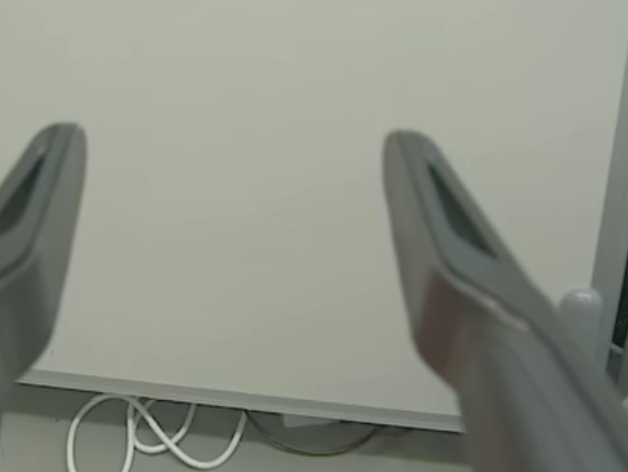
Camera-to-point (528, 243) range (centimeters)?
Answer: ~76 cm
Estimate the camera's range to point (588, 418). Report lengths in centimeters.
Answer: ~7 cm
Give me the depth of point (309, 77). Report lengths in centimeters.
Answer: ~70 cm
Range to point (295, 182) (centimeters)?
Answer: ~74 cm
